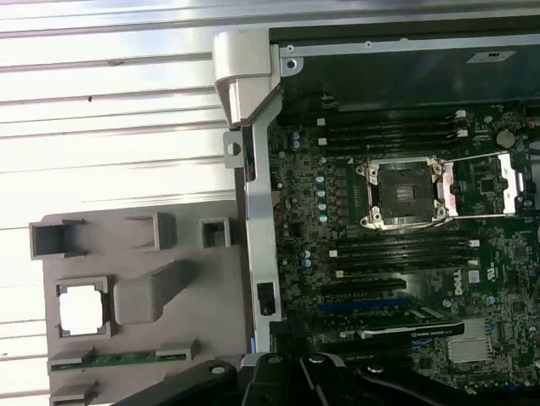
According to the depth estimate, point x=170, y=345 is 354 mm from the camera.
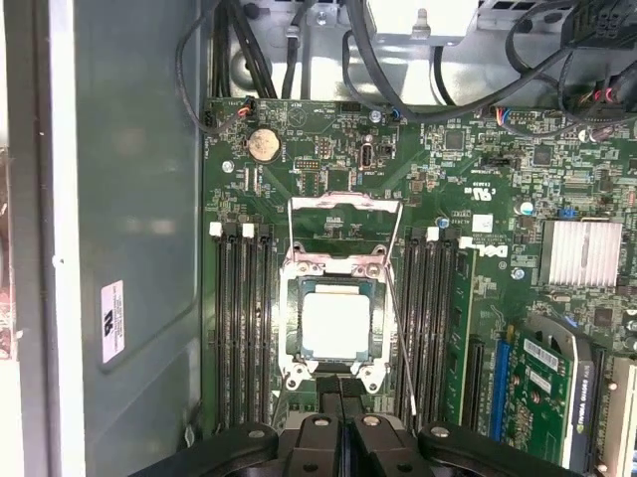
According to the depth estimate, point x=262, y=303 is 267 mm from the camera.
